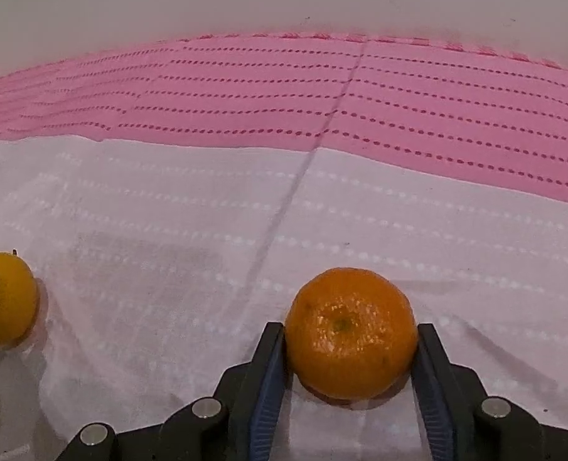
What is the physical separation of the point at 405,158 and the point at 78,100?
0.956ft

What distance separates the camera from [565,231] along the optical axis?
0.15 meters

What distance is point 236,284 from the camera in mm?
162

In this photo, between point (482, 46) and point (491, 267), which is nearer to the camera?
point (491, 267)

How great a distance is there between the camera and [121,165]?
230 mm

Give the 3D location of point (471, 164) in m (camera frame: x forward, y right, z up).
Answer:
(0.192, 0.100, 0.037)

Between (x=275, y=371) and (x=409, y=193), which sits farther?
(x=409, y=193)

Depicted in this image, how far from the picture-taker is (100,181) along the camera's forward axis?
22.4 centimetres

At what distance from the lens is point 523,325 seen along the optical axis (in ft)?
0.42

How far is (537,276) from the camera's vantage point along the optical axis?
0.14 metres

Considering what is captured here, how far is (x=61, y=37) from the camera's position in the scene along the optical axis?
384 millimetres

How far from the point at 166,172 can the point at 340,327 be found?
14.9 centimetres

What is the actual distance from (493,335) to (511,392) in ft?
0.08

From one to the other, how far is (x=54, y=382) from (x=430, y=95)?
267mm

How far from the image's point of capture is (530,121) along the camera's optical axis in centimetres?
20.6

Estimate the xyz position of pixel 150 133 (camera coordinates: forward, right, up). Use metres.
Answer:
(0.247, -0.092, 0.065)

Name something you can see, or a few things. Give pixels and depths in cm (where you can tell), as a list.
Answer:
- darker orange tangerine (351,333): 11.0 cm
- pink cloth band (413,106)
